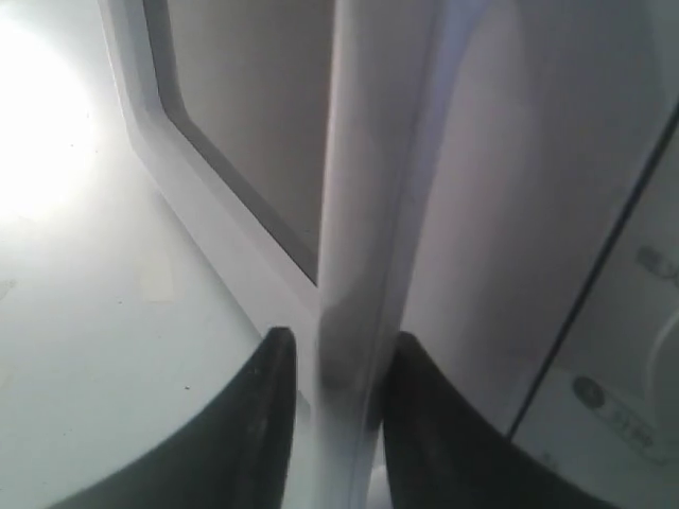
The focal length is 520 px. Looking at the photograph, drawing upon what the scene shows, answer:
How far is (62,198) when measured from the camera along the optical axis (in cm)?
38.9

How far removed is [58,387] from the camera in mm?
262

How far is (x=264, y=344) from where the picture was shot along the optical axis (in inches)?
4.20

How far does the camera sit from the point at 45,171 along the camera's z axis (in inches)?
16.39

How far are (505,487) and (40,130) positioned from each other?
1.662ft

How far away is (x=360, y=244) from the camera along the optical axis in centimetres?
9.7

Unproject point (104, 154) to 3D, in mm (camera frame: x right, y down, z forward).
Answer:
(-195, -65, 441)

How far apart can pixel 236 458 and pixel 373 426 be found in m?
0.06

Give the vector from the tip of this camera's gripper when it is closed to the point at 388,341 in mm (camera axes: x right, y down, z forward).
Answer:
(11, -9, -14)

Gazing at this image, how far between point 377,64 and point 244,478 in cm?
6.0

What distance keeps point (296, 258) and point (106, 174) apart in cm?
26.5

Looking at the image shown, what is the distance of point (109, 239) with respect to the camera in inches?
13.95

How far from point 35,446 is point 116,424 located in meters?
0.03

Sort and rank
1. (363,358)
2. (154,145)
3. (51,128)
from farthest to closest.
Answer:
(51,128), (154,145), (363,358)

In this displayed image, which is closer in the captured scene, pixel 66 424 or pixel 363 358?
pixel 363 358

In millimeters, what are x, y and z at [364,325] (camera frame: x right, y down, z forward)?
(5, 19, 107)

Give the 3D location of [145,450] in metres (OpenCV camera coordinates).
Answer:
(-0.086, 0.098, 0.237)

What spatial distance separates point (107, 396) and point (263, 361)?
0.20 meters

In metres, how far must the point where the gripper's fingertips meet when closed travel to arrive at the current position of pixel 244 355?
0.17

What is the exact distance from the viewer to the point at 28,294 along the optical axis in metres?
0.31

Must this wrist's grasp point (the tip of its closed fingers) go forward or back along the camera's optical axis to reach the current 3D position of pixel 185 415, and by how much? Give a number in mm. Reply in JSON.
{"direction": "forward", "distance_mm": 131}

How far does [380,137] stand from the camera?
0.281 feet

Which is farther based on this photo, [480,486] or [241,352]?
[241,352]

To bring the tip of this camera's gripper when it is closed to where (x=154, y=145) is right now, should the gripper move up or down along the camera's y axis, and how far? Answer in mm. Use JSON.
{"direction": "up", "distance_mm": 87}

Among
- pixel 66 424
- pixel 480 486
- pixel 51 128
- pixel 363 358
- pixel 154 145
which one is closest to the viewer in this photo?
pixel 480 486

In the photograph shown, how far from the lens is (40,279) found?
322 millimetres

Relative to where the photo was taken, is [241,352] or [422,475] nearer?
[422,475]
